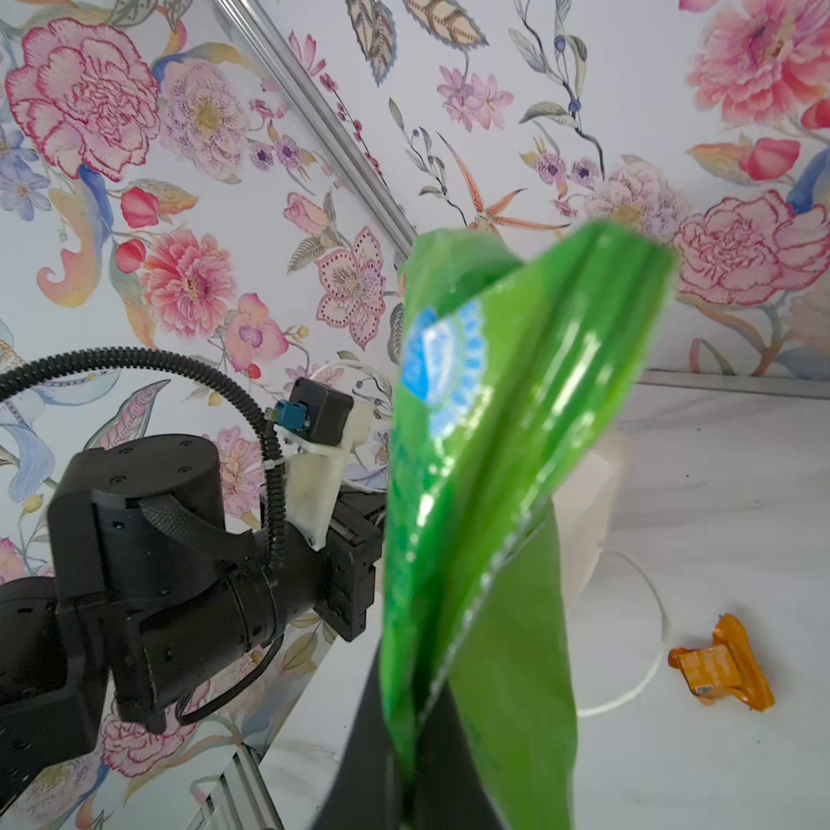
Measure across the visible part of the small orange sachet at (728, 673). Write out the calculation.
Actual size ≈ 5.7 cm
Edge pixels: (695, 696), (754, 656)
Size in pixels = √((754 - 695)² + (696 - 656)²) = 71 px
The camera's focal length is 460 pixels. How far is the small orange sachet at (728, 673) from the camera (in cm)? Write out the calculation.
Distance from the camera = focal length × actual size / size in pixels = 460 × 5.7 / 71 = 36.9 cm
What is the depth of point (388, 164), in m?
0.70
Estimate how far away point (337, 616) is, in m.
0.28
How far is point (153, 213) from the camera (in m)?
0.59
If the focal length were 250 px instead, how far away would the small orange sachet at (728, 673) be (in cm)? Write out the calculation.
Distance from the camera = focal length × actual size / size in pixels = 250 × 5.7 / 71 = 20.1 cm
